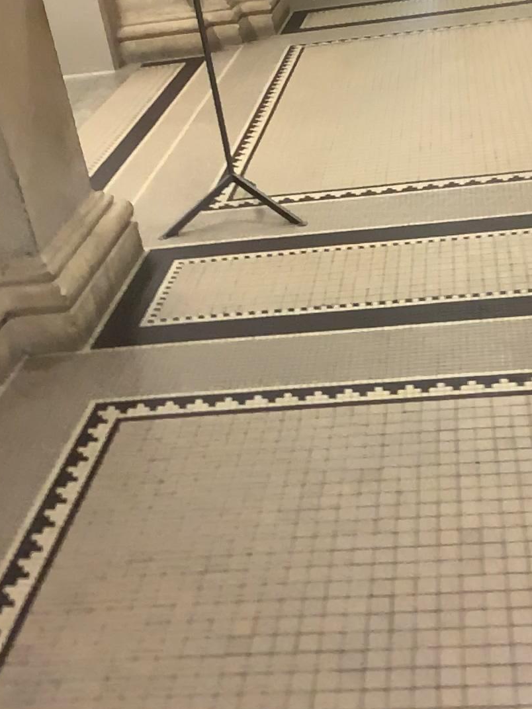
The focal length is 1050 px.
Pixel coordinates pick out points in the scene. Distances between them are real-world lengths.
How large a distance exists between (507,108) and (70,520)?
2.79m

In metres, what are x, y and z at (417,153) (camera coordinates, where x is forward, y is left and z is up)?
(4.14, -0.61, 0.81)

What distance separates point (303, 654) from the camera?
197 centimetres

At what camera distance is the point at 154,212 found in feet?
13.4

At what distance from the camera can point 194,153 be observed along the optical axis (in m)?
4.66

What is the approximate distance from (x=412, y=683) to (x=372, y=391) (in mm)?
972

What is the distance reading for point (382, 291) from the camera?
3.16 meters

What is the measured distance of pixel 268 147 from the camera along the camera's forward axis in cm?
447

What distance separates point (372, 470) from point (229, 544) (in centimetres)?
37

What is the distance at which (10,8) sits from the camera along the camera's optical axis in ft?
9.65

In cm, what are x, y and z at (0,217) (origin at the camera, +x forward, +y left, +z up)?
(311, 77, 40)

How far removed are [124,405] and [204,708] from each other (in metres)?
1.10

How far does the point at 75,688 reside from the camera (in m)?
2.02

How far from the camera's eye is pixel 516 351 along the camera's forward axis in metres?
2.69

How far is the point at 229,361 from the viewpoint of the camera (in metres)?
2.99

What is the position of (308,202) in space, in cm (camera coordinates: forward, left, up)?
(389, -16, 57)
